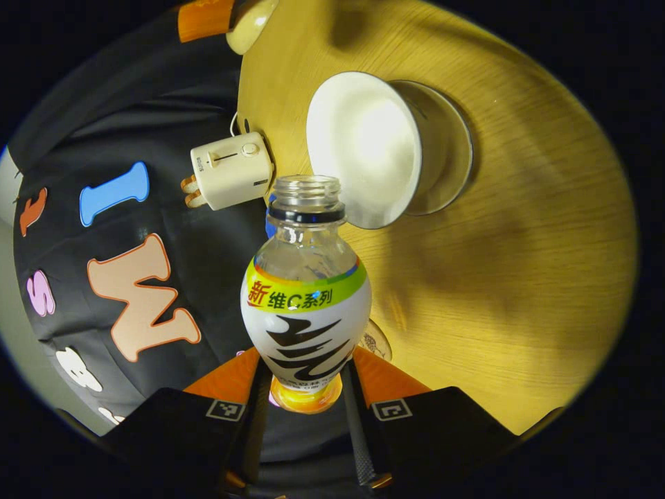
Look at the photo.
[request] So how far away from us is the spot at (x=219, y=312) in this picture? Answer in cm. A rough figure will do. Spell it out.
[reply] Fifty-three centimetres.
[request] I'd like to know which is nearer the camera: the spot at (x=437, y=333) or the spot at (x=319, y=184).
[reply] The spot at (x=319, y=184).
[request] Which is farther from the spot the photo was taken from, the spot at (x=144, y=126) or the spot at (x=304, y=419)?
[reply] The spot at (x=304, y=419).
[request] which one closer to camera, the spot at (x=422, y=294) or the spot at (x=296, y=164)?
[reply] The spot at (x=422, y=294).
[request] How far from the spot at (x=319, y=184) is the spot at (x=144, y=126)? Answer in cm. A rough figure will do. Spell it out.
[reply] Eighty-four centimetres.
